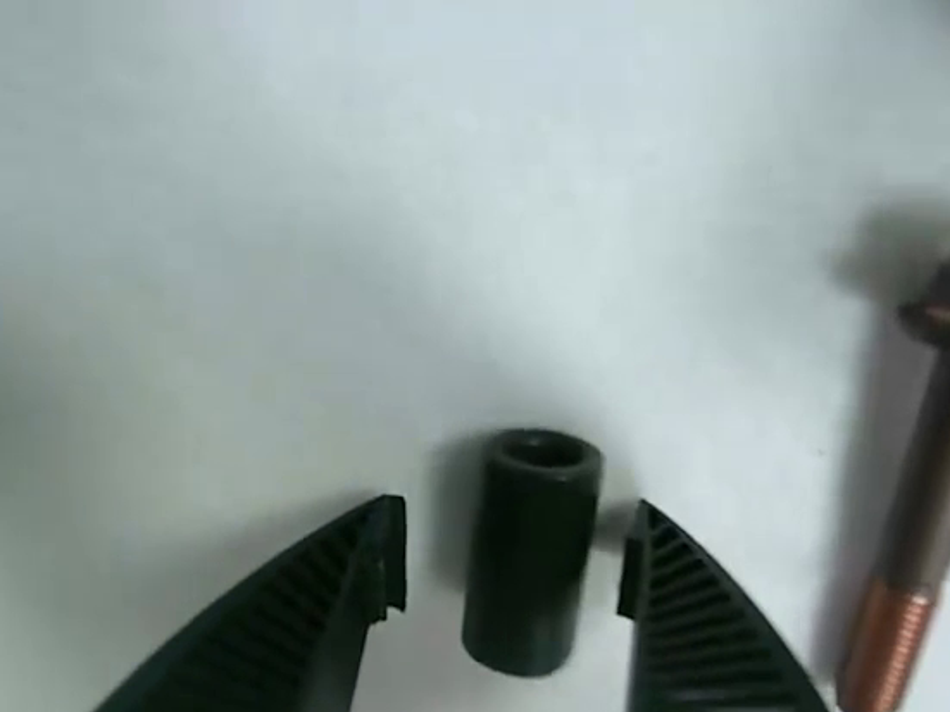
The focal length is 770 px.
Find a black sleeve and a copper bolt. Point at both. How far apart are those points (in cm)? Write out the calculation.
Black sleeve: pixel (531, 549), depth ≈ 12.0 cm
Copper bolt: pixel (923, 571), depth ≈ 12.2 cm
Gap across the image ≈ 6.1 cm
Depth gap = 12.2 - 12.0 = 0.2 cm
Straight-line distance = √(gap across the image² + depth gap²) = √(6.1² + 0.2²) = 6.1 cm
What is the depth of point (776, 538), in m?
0.132
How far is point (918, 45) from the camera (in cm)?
10.4
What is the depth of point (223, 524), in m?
0.133
